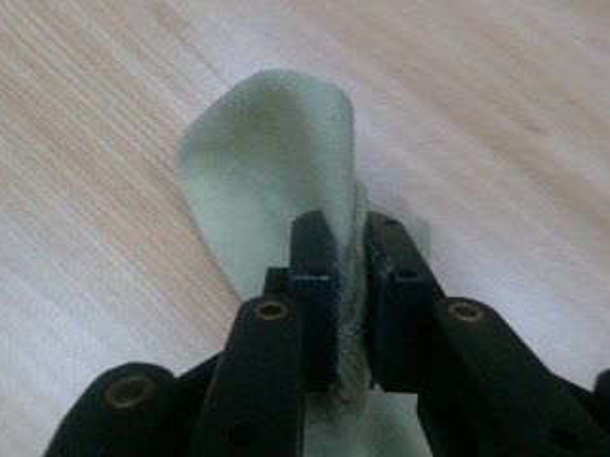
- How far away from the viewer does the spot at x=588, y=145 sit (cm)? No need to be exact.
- approximately 16 cm
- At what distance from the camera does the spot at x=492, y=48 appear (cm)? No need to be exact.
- approximately 16 cm
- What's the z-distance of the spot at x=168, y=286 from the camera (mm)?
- approximately 135 mm
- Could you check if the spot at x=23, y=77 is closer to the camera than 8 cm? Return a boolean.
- false
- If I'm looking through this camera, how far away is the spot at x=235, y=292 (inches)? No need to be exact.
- approximately 5 in
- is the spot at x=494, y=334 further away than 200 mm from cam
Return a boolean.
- false
